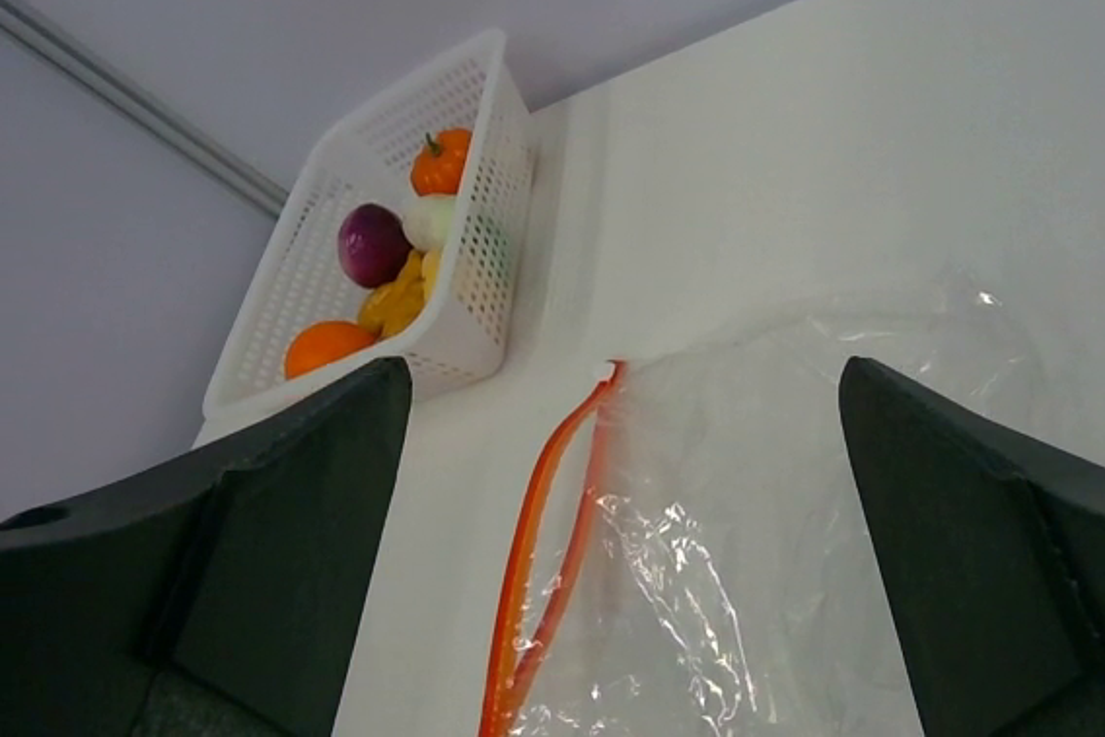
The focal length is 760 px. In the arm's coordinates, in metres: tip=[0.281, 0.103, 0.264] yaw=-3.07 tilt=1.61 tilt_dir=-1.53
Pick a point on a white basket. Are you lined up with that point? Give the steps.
White basket: at (452, 347)
Going straight down, the gripper lands at: (978, 676)
Error right in the image ≈ -0.263 m
Error up in the image ≈ 0.234 m
Image right, in the arm's axes = (cos(yaw), sin(yaw)) = (cos(-3.07), sin(-3.07)) = (-0.997, -0.072)
Image up, in the arm's axes = (-sin(yaw), cos(yaw)) = (0.072, -0.997)
Move = error right · image right + error up · image up = -0.263 · (-0.997, -0.072) + 0.234 · (0.072, -0.997) = (0.279, -0.214) m
Target = tip + move = (0.281, 0.103) + (0.279, -0.214) = (0.560, -0.111) m
Length of the move = √(0.279² + (-0.214)²) = 0.352 m
Lined up (within 0.02 m)? 0.352 ≥ 0.02, so no
